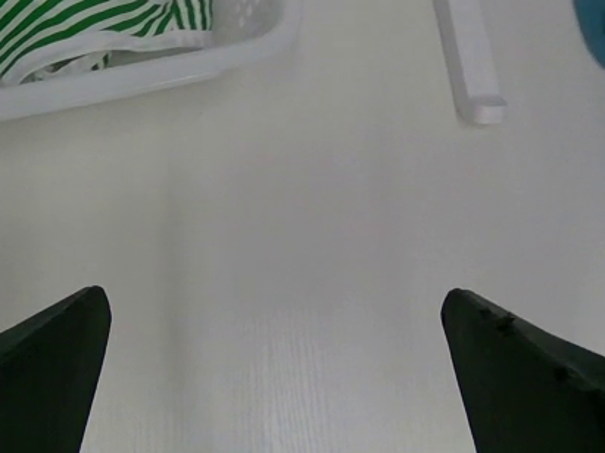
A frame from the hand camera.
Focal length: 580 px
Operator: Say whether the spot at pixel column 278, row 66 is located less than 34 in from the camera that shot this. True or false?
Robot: True.
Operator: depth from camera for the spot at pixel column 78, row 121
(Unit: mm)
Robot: Around 393 mm.
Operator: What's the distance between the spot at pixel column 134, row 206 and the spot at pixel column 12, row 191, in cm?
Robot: Around 7.9 cm.
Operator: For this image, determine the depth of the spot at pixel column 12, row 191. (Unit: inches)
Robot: Around 14.7 in.
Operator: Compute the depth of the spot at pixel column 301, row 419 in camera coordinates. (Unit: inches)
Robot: Around 15.3 in.
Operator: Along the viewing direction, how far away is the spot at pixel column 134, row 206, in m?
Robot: Around 0.390 m.
